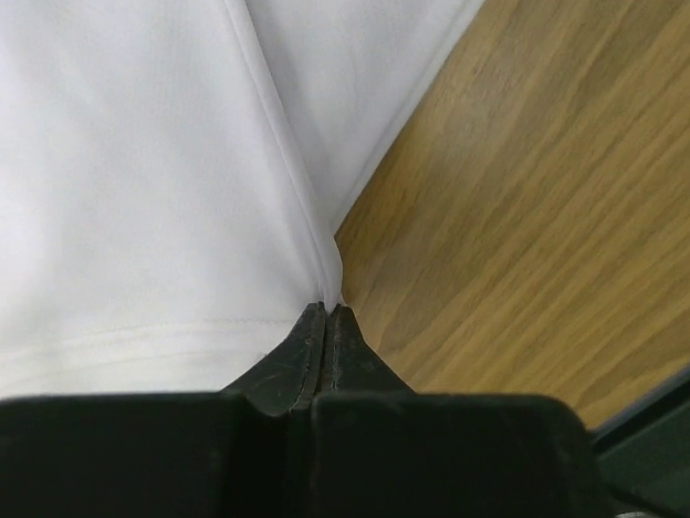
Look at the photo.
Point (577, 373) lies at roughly 17.8 cm from the camera.
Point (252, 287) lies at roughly 16.0 cm from the camera.
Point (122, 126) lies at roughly 12.6 cm from the camera.
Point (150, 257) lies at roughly 15.5 cm from the camera.
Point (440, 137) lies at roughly 12.4 cm from the camera.
